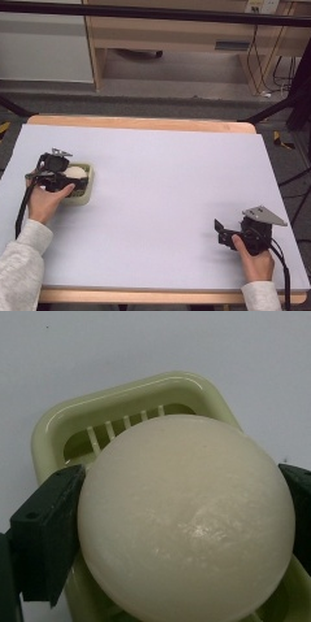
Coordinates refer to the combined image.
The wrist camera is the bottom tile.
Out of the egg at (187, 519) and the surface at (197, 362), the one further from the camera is the surface at (197, 362).
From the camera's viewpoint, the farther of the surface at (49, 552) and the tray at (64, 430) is the tray at (64, 430).
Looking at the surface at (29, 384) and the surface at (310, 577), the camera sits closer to the surface at (310, 577).
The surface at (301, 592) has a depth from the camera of 8.5 cm.
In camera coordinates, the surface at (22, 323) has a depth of 18.2 cm.
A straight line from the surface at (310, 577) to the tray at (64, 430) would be 10.6 cm long.
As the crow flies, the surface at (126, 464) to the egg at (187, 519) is 2.3 cm.
